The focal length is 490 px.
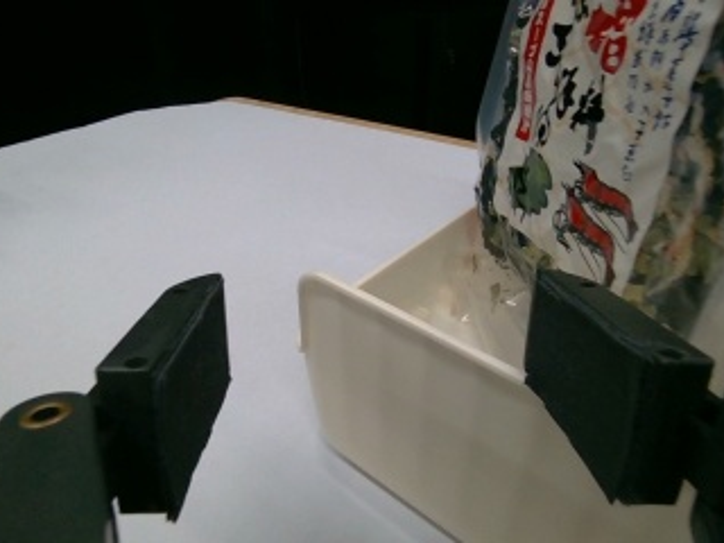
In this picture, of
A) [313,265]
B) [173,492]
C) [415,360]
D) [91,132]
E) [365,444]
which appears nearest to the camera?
[173,492]

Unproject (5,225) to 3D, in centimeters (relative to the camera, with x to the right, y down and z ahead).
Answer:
(-28.1, -3.7, 37.1)

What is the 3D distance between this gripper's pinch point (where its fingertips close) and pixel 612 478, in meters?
0.057

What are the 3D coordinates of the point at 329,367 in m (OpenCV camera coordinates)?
(-0.011, 0.032, 0.163)

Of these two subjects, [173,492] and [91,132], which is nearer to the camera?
[173,492]

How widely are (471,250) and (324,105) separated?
1620 millimetres

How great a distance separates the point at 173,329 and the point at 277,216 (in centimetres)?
31.3

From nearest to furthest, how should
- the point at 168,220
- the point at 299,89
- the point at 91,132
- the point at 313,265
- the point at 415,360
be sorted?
the point at 415,360
the point at 313,265
the point at 168,220
the point at 91,132
the point at 299,89

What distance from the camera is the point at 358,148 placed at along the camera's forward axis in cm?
51.1

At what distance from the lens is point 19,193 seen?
42.1cm

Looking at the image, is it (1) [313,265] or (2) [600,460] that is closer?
(2) [600,460]

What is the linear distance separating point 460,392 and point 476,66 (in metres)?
1.846

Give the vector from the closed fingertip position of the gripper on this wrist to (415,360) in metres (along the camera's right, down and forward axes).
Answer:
(0.011, 0.018, 0.022)

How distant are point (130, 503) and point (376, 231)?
299mm

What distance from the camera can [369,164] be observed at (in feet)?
1.553

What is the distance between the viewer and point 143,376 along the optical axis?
0.064m

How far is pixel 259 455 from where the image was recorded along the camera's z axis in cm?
19.8

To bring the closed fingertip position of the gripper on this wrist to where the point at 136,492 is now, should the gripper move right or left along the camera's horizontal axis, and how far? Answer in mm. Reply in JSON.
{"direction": "left", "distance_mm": 35}

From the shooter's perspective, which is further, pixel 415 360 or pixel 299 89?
pixel 299 89

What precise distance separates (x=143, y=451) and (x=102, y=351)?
0.213m

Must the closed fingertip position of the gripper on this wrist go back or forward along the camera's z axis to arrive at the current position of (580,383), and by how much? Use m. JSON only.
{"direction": "back", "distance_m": 0.030}

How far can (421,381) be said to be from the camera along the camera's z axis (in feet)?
0.451

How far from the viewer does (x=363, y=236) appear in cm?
35.4

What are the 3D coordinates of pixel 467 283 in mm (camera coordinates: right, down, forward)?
(59, 7, 281)

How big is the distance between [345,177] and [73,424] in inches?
15.75

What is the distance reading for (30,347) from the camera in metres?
0.253

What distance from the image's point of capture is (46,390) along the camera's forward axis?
228 millimetres
